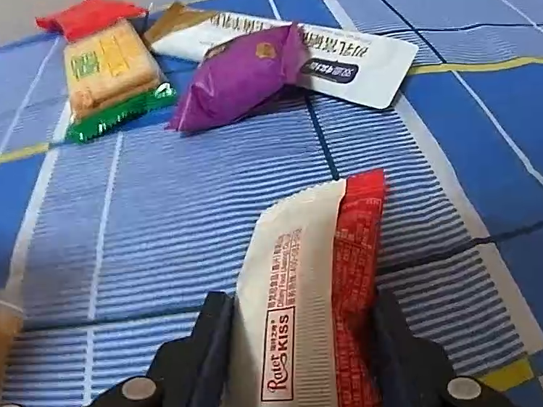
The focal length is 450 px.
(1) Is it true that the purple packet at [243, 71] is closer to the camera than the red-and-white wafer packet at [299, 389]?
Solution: no
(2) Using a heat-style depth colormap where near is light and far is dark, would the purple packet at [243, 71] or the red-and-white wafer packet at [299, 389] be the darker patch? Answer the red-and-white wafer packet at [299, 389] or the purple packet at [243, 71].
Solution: the purple packet
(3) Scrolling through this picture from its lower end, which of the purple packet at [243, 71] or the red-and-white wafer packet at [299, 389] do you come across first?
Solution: the red-and-white wafer packet
